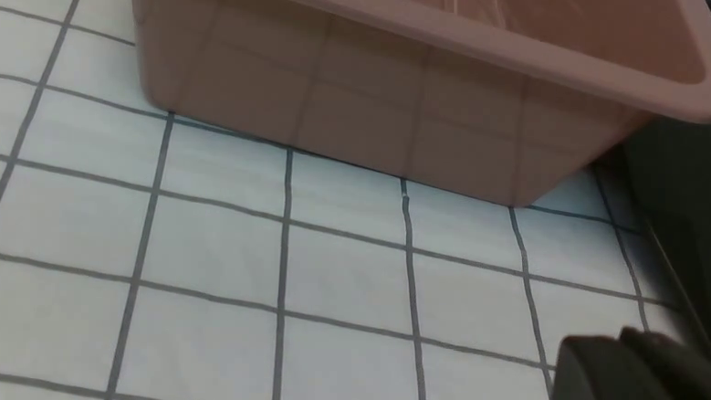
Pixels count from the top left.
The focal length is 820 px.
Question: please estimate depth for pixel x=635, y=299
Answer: Roughly 33.0 centimeters from the viewpoint.

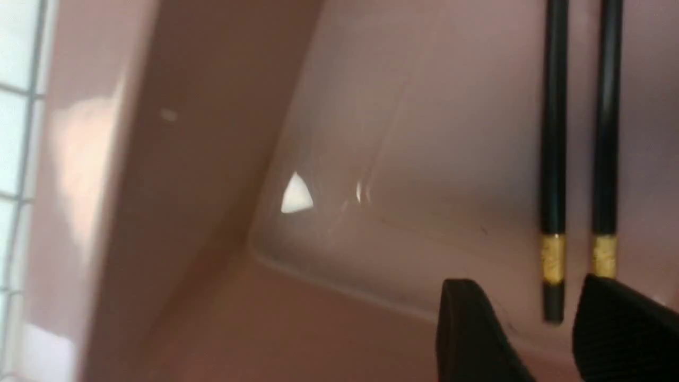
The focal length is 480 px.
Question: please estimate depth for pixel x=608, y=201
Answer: Roughly 17.6 centimeters from the viewpoint.

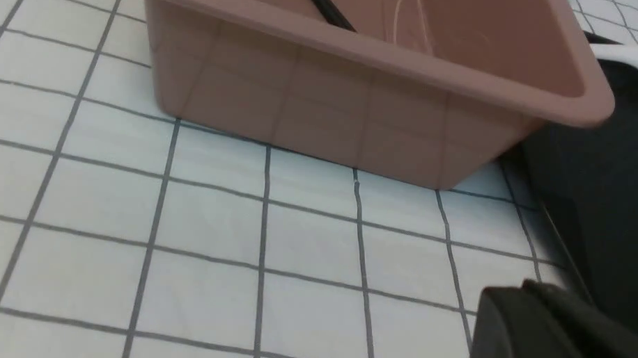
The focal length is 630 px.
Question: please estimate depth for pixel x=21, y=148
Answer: Roughly 26.4 centimeters from the viewpoint.

